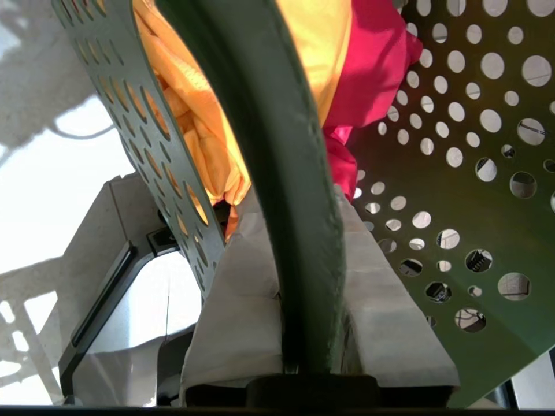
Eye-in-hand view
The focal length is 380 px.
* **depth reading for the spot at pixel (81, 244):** 22.4 inches.
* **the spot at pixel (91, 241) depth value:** 22.7 inches.
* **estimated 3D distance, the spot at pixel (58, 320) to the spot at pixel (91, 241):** 5.2 inches.
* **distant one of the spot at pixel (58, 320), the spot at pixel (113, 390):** The spot at pixel (58, 320).
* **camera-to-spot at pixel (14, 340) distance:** 21.2 inches.
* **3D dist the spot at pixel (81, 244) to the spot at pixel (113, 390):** 10.5 inches.
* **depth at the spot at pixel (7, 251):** 20.6 inches.
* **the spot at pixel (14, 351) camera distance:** 21.2 inches.
